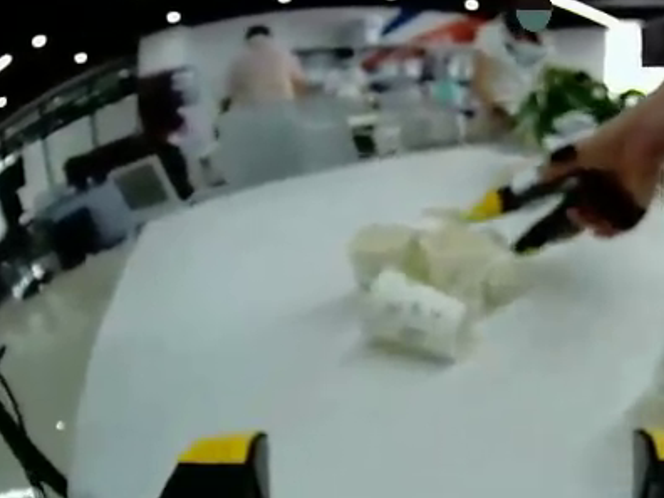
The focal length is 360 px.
Tell me the distance from the viewpoint to the point at (564, 123). A rough figure will do. -> 35 centimeters.
Depth-wise, how much farther is the point at (163, 98) than the point at (577, 292)? A rough figure will do. -> 216 centimeters, approximately.
closer one? the point at (294, 423) / the point at (440, 14) -> The point at (294, 423).
How far away from the viewer does the point at (371, 191) sit? A rough figure will do. -> 86 centimeters, roughly.
